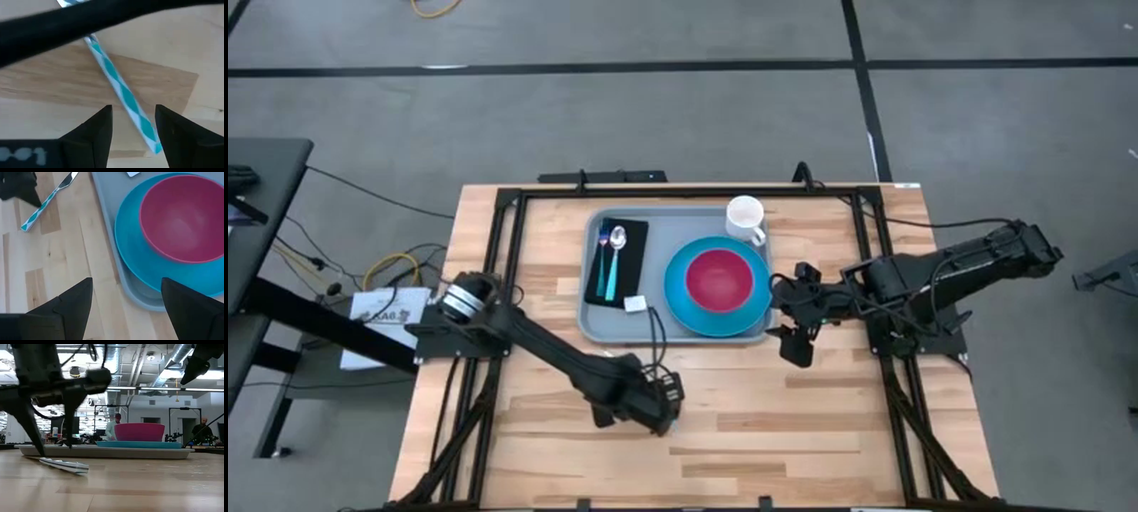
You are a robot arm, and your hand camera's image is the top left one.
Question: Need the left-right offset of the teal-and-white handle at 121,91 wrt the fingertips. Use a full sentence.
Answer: Centering the tool tip on the teal-and-white handle at 121,91 calls for a sideways translation of 11 millimetres to the left.

